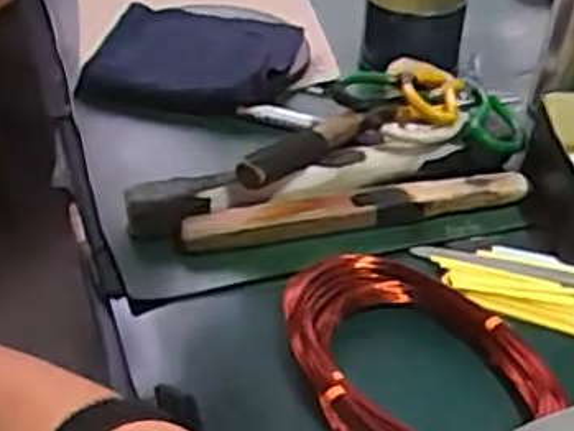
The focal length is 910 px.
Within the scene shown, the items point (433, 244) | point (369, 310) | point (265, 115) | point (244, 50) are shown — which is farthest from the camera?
point (244, 50)

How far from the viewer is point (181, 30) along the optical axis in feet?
3.193

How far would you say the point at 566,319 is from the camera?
0.636 metres

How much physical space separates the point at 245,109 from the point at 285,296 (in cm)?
24.8

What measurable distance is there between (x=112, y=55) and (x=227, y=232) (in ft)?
0.896

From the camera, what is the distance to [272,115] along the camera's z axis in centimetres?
82.8

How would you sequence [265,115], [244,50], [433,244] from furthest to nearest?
[244,50] > [265,115] > [433,244]

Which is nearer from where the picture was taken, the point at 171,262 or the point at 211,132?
the point at 171,262

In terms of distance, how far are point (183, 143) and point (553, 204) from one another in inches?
13.28

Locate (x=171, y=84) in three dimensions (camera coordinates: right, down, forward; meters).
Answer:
(-0.105, -0.119, 0.855)

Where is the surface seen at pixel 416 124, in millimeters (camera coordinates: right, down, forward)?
(109, -76, 766)

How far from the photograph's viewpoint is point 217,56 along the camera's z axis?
90.2 centimetres

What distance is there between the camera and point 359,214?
709mm

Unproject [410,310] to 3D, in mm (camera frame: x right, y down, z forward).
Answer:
(87, 66, 635)

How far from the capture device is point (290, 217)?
27.40 inches

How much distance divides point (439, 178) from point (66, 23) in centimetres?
48.9

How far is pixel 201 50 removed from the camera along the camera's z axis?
923 millimetres

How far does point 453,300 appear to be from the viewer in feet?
2.046

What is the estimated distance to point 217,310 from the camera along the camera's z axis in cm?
64.7

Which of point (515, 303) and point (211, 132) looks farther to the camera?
point (211, 132)

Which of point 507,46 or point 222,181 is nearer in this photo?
point 222,181

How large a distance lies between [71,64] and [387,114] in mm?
381

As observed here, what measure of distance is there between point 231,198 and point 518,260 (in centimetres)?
22.7
